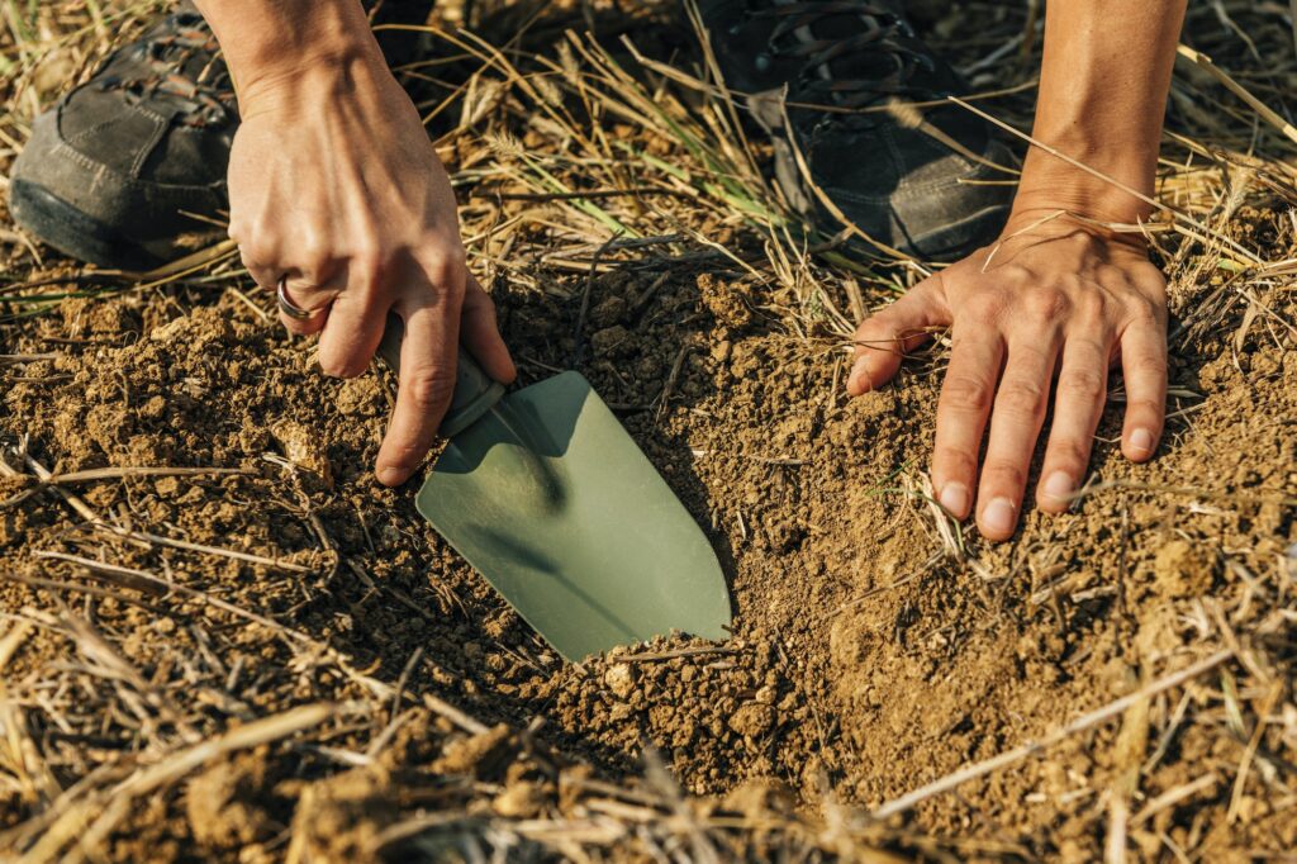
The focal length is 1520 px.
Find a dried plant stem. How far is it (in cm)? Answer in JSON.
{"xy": [1048, 740], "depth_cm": 55.4}
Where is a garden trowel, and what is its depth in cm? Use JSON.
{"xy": [565, 516], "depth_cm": 69.0}
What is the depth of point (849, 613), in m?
0.640
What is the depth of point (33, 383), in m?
0.686
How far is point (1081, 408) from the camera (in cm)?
62.7
